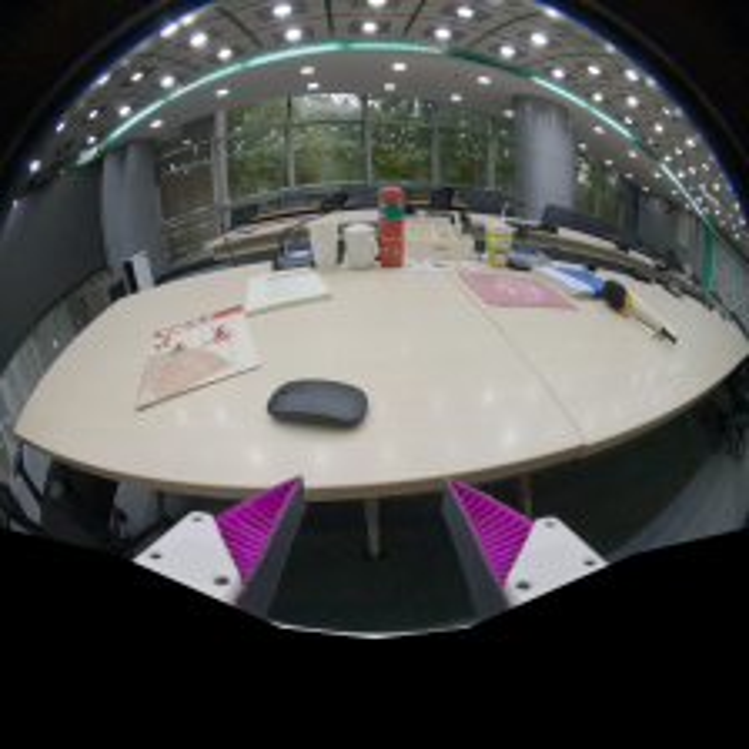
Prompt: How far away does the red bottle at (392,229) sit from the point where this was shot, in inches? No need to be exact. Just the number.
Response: 28

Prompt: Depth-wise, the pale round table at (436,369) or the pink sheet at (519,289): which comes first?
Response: pale round table

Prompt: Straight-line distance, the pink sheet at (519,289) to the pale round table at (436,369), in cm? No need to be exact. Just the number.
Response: 43

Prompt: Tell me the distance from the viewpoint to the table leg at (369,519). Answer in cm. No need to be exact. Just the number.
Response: 82

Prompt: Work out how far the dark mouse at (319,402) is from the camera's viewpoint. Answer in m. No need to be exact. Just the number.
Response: 0.30

